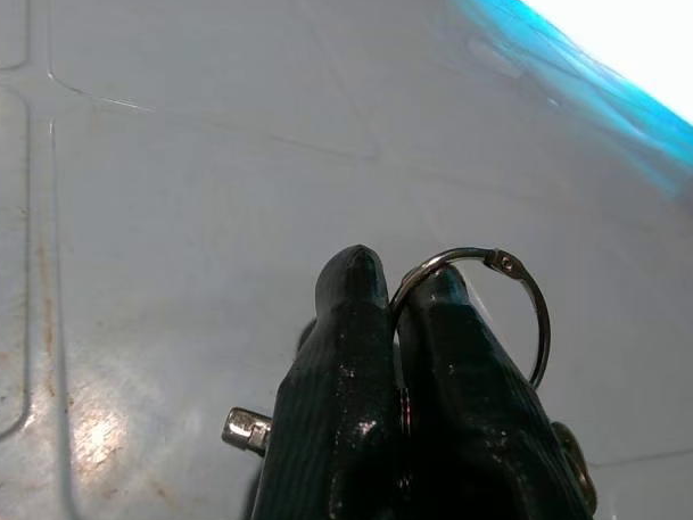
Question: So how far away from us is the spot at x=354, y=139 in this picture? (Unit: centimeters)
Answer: about 17.2 centimeters

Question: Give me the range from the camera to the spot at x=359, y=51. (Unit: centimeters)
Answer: about 22.8 centimeters

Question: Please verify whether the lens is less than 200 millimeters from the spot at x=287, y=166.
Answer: yes

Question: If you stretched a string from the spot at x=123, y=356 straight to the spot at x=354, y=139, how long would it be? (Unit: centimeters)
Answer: about 11.4 centimeters

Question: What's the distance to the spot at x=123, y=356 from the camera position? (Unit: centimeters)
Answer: about 8.9 centimeters

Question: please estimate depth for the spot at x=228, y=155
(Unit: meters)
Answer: about 0.135 meters

